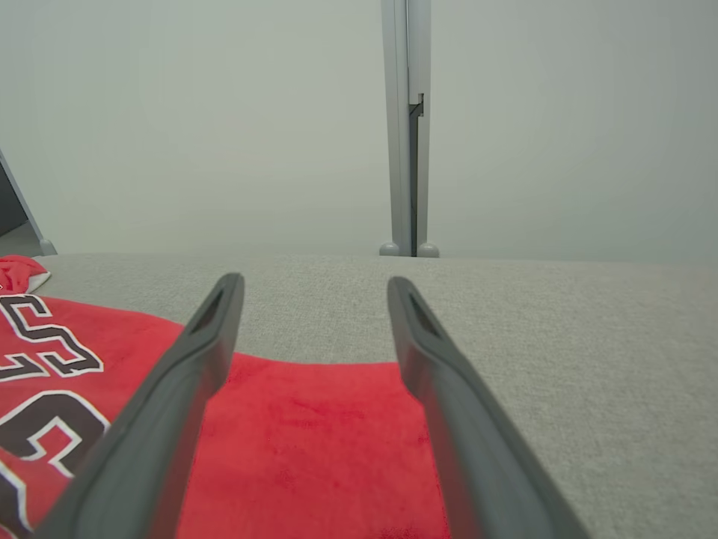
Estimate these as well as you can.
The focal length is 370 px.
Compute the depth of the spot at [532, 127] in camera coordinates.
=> 56.0 cm
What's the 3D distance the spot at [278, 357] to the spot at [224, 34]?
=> 57.8 cm
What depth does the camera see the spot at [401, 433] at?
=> 17.5 cm
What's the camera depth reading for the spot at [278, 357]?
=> 26.3 cm
